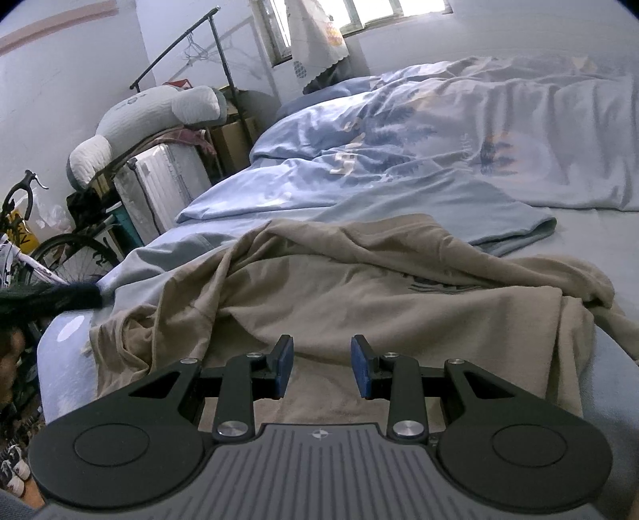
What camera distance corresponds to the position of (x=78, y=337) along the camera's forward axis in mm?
442

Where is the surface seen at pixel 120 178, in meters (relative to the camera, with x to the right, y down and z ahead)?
(-0.900, -0.418, 1.090)

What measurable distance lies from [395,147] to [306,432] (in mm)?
722

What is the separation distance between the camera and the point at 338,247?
27.7 cm

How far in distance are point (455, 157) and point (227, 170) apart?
115.3 centimetres

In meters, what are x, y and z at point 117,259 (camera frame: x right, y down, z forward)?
(-1.113, -0.062, 1.380)

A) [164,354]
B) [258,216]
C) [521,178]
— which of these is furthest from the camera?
[258,216]

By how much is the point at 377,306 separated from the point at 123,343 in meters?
0.256

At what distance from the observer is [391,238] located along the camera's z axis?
0.824 ft

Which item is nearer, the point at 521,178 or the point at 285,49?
the point at 521,178

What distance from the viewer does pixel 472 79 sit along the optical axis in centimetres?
65.2

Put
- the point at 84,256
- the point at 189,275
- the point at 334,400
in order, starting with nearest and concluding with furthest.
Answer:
the point at 334,400, the point at 189,275, the point at 84,256

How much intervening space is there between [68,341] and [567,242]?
2.862 feet

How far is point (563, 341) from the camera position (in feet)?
0.405

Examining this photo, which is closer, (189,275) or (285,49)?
(189,275)

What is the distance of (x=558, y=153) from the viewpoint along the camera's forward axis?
0.427 metres

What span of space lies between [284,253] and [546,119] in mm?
643

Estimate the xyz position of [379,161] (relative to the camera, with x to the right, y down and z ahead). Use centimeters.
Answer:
(14.3, -26.1, 66.8)

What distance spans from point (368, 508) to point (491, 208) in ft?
1.445

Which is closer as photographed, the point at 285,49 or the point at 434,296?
the point at 434,296

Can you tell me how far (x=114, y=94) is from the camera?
4.849 feet

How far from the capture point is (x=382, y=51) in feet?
3.224

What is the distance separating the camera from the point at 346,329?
8.83 inches
